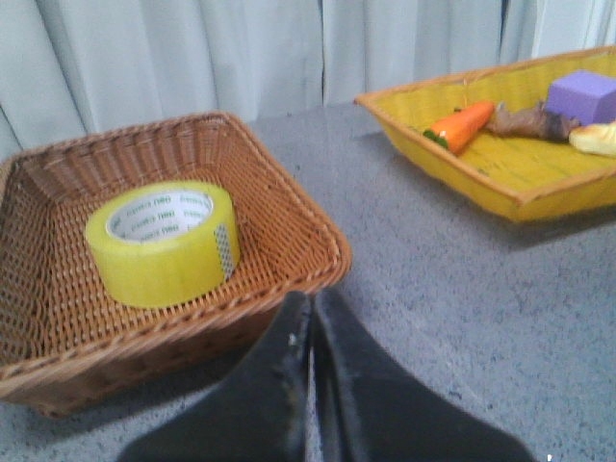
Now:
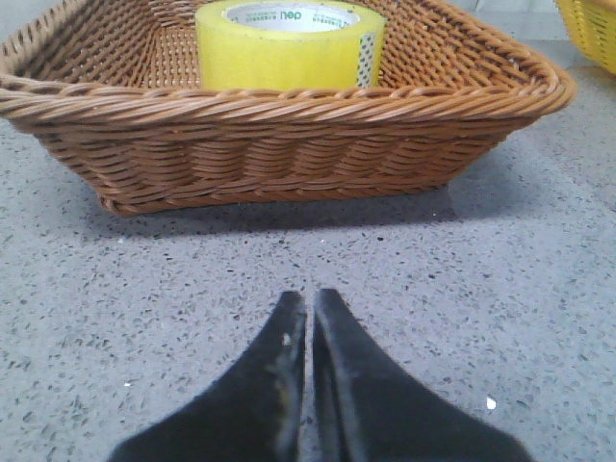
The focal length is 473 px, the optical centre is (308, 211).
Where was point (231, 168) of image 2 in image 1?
[134, 367]
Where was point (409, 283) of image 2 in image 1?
hidden
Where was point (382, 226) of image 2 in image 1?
hidden
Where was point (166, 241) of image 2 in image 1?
[97, 431]
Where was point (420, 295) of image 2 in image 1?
hidden
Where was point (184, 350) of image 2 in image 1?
out of view
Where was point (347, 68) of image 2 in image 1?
[209, 253]
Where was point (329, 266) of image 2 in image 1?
hidden
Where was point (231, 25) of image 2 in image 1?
[115, 242]
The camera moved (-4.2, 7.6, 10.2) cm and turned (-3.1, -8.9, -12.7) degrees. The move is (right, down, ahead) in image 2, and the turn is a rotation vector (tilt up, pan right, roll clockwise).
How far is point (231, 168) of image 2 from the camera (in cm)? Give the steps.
Match in image 1: (134, 367)
Lens distortion: small
With the camera's turn undone = (134, 367) rotated by (3.1, 8.9, 12.7) degrees = (190, 301)
Shift in y = 301 - 168 = 133 px
Pixels from centre = 301 - 211 = 90 px
Depth = (focal length × move down - pixels from centre × move ahead) / shift = (473 × 7.6 - 90 × 10.2) / 133 = (3594.8 - 918) / 133 = 2676.8 / 133 = 20.1 cm
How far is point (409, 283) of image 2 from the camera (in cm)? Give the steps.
Match in image 1: hidden, so can't triangulate
Estimated depth ≈ 19.2 cm
